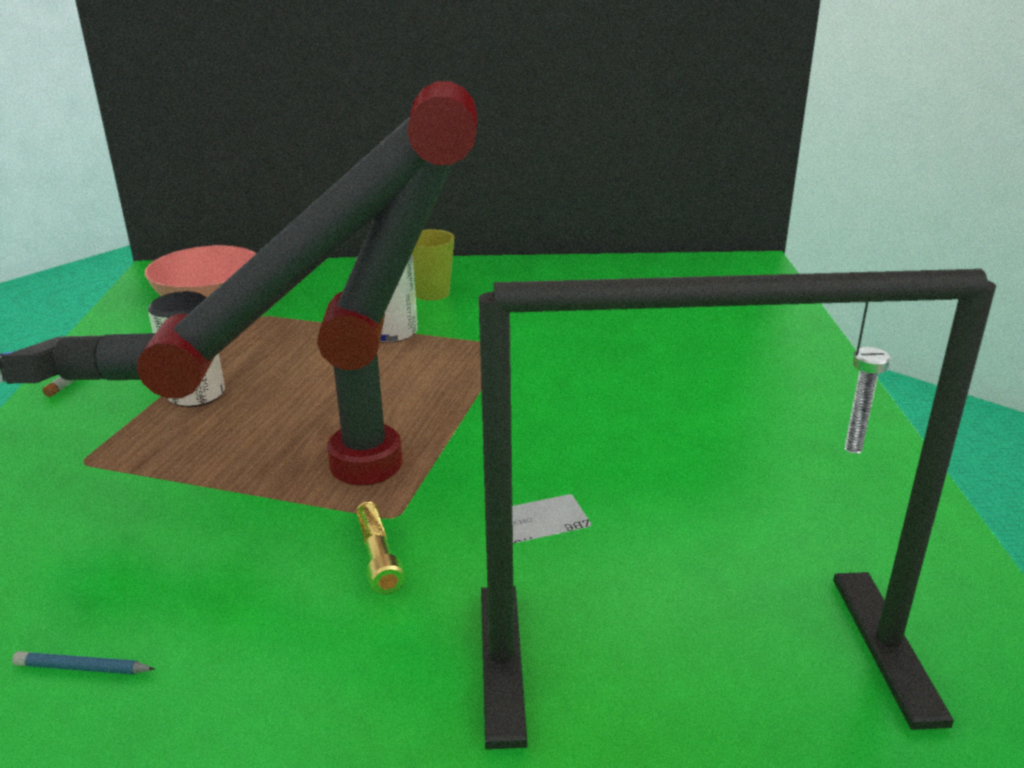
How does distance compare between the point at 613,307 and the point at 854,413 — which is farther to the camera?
the point at 854,413

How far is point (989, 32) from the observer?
2.46 meters

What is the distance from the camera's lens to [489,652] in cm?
71.7

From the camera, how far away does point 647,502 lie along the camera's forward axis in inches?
35.86

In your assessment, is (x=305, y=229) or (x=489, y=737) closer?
(x=489, y=737)

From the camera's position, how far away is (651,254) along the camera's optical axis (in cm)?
149.2

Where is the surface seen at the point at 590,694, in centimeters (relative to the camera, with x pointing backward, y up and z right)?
(-70.1, -23.5, 5.9)

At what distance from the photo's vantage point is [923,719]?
663 mm

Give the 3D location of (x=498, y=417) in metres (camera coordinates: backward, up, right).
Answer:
(-0.604, -0.022, -0.009)

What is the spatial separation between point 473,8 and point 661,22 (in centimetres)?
27.4

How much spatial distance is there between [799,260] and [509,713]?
8.787 feet

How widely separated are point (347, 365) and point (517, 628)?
297mm

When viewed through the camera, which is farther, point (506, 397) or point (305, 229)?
point (305, 229)

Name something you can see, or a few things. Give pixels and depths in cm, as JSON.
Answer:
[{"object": "pen", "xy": [79, 663], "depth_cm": 72.1}]

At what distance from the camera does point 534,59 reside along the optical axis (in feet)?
4.49

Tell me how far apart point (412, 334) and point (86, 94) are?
318.3 centimetres

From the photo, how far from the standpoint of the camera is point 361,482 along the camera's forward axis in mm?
933

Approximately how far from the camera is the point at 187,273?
4.517ft
